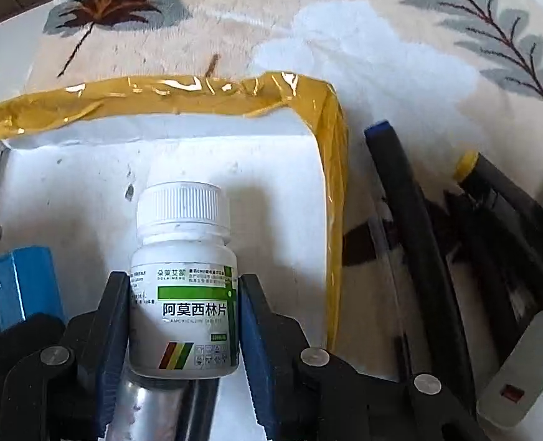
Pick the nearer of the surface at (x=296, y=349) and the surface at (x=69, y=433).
The surface at (x=69, y=433).

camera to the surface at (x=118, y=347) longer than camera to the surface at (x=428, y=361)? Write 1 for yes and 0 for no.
0

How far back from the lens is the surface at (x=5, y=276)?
Approx. 0.125 metres.

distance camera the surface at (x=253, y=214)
Approx. 0.148 metres.

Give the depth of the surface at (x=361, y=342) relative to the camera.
Approx. 0.138 metres.

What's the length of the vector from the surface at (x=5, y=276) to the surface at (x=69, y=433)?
Approx. 0.094 metres.

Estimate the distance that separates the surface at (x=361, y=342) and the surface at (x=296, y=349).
Approx. 0.060 metres.

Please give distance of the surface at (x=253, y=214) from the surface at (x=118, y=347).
Approx. 0.075 metres.

